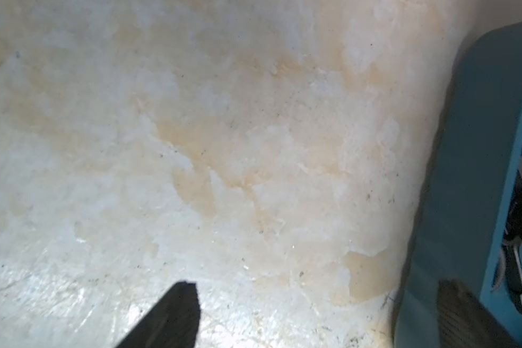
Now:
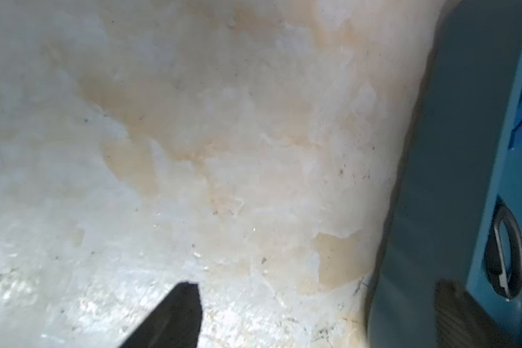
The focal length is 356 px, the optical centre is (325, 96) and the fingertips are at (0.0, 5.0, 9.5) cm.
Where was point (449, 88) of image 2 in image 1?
[465, 122]
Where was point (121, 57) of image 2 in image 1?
[188, 104]
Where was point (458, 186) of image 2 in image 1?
[473, 213]
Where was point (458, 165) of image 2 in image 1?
[473, 193]
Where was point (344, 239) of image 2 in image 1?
[371, 257]
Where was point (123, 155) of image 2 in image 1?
[189, 183]
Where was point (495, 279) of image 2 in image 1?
[516, 299]
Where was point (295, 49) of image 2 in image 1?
[327, 90]
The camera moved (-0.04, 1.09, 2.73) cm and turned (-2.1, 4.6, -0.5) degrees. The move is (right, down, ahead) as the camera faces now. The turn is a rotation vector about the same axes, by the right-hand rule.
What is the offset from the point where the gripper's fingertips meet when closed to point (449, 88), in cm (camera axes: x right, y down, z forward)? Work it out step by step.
Same point in image 1: (465, 122)
Lens distortion: small, but non-square pixels can throw off triangulation
Depth ≈ 18.4 cm
Right of the camera = (x - centre x) × depth / focal length = (449 - 325) × 18.4 / 356 = 6.4 cm
Down from the camera = (y - centre y) × depth / focal length = (88 - 96) × 18.4 / 356 = -0.4 cm
From the fingertips = (right, down, depth) - fingertips = (6.4, -0.4, 18.4) - (0.0, 5.0, 9.5) = (6.4, -5.4, 8.9) cm
Is that point where the fingertips would close? no
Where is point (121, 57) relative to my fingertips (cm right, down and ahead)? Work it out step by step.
Same point in image 1: (188, 104)
Lens distortion: small
With the camera's turn undone = (188, 104) rotated by (2.1, -4.6, 0.5) degrees = (154, 90)
Disparity in x = 154 - 121 = 33 px
Pixels from centre = 154 - 325 = -171 px
Depth = (focal length × move right - pixels from centre × move ahead) / disparity = (356 × (-0.04) - (-171) × 2.73) / 33 = (-14.24 - (-466.83)) / 33 = 452.59 / 33 = 13.7 cm
Right of the camera = (x - centre x) × depth / focal length = (121 - 325) × 13.7 / 356 = -7.9 cm
Down from the camera = (y - centre y) × depth / focal length = (57 - 96) × 13.7 / 356 = -1.5 cm
From the fingertips = (right, down, depth) - fingertips = (-7.9, -1.5, 13.7) - (0.0, 5.0, 9.5) = (-7.9, -6.5, 4.2) cm
Is that point where the fingertips would close? no
